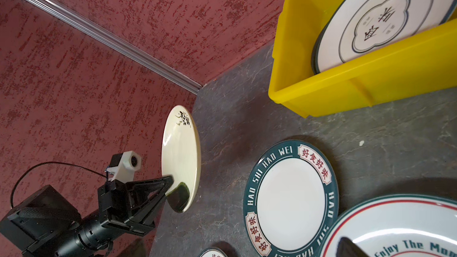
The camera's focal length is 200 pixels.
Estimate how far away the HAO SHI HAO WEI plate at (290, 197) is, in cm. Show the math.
Physical span ≈ 17.8 cm
Edges: (260, 255), (318, 149)
Span in the image = √((318 − 260)² + (255 − 149)²) = 121 px
Distance from the camera = focal length × physical span ÷ span in the image = 200 × 17.8 ÷ 121 = 29.4 cm
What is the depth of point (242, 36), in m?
0.587
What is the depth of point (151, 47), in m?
0.740
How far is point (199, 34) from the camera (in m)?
0.619
